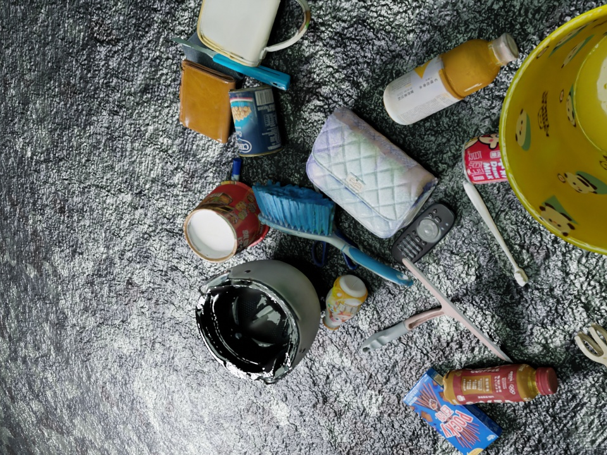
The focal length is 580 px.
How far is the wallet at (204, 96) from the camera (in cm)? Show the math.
Opposite edges: (184, 59), (225, 143)
Actual size ≈ 16.7 cm
Size in pixels = √((225 − 184)² + (143 − 59)²) = 93 px
Depth = focal length × actual size / size in pixels = 580 × 16.7 / 93 = 104.2 cm
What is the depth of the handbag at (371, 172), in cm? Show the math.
Opposite edges: (317, 135), (416, 213)
Actual size ≈ 19.9 cm
Size in pixels = √((416 − 317)² + (213 − 135)²) = 126 px
Depth = focal length × actual size / size in pixels = 580 × 19.9 / 126 = 91.6 cm
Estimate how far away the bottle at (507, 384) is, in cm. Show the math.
Opposite edges: (443, 387), (557, 380)
Actual size ≈ 18.2 cm
Size in pixels = √((557 − 443)² + (387 − 380)²) = 114 px
Depth = focal length × actual size / size in pixels = 580 × 18.2 / 114 = 92.6 cm
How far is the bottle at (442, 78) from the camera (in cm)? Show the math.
Opposite edges: (387, 111), (515, 42)
Actual size ≈ 19.9 cm
Size in pixels = √((515 − 387)² + (111 − 42)²) = 145 px
Depth = focal length × actual size / size in pixels = 580 × 19.9 / 145 = 79.6 cm
